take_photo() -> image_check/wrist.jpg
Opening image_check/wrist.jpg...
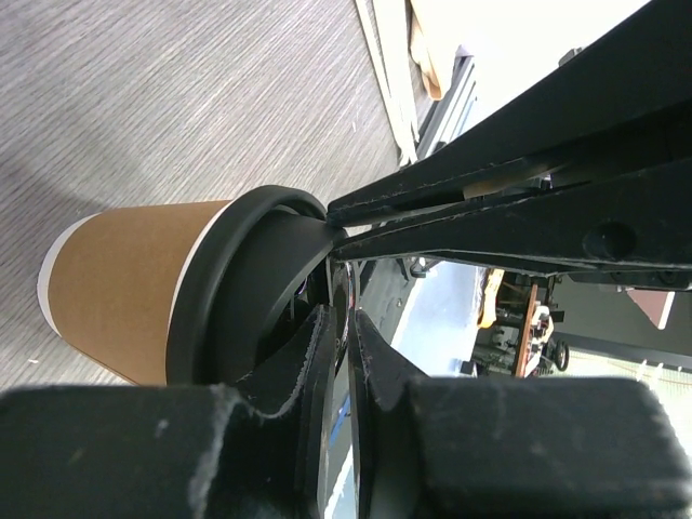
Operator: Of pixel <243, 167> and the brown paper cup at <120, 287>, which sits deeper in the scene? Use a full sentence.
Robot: Comparing the brown paper cup at <120, 287> and pixel <243, 167>, the more distant object is pixel <243, 167>.
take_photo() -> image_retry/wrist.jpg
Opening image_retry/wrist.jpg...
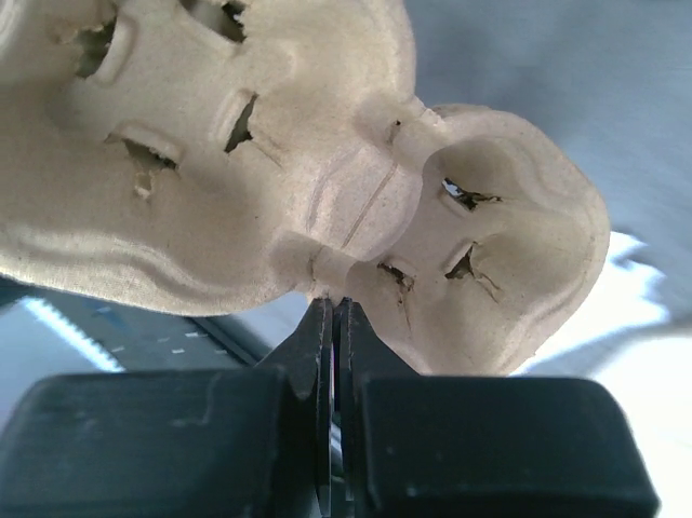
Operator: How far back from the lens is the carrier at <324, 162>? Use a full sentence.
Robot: Looking through the camera, the carrier at <324, 162> is about 11.9 cm away.
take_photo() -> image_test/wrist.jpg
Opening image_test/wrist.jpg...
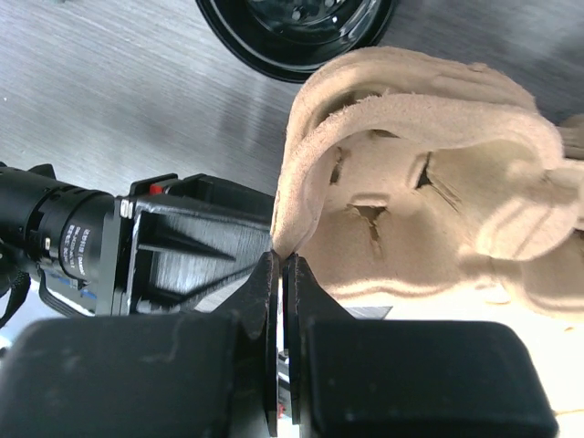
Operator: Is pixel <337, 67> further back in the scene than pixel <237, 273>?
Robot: No.
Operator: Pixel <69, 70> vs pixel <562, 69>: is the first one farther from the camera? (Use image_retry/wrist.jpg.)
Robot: No.
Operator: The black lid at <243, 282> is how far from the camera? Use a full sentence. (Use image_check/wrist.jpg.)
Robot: From where the picture was taken, the black lid at <243, 282> is about 11.2 cm away.
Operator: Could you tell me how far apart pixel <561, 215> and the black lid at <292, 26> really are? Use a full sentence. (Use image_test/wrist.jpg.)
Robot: A straight line from pixel <561, 215> to the black lid at <292, 26> would be 13.6 cm long.
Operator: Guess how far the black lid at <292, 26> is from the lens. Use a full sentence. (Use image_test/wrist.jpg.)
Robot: Relative to the camera, the black lid at <292, 26> sits at a depth of 16.6 cm.
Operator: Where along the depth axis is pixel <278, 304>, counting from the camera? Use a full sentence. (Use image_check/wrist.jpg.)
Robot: Along the camera's viewing axis, pixel <278, 304> is 10.9 cm out.
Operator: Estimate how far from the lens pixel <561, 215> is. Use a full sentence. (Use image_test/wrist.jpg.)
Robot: Pixel <561, 215> has a depth from the camera of 12.4 cm.
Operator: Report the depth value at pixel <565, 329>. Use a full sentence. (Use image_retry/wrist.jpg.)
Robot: Relative to the camera, pixel <565, 329> sits at a depth of 28.6 cm.
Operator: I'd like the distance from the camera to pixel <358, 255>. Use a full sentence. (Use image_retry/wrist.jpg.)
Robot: The camera is separated from pixel <358, 255> by 13.6 cm.
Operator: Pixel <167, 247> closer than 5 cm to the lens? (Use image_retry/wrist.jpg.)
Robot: No.
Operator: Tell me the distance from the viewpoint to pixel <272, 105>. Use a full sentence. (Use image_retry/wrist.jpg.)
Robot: The camera is separated from pixel <272, 105> by 12.6 cm.
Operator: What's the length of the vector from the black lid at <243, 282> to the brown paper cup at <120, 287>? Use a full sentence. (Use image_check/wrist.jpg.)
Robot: As the crow flies, the black lid at <243, 282> to the brown paper cup at <120, 287> is 4.4 cm.
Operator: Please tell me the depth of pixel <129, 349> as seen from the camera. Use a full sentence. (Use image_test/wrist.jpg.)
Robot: The estimated depth of pixel <129, 349> from the camera is 3.3 cm.
